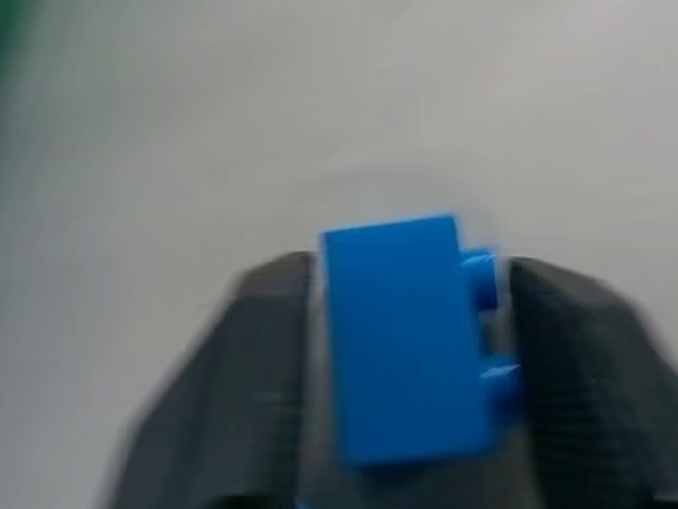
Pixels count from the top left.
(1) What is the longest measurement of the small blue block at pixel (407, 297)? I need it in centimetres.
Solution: Around 3.3 cm long.
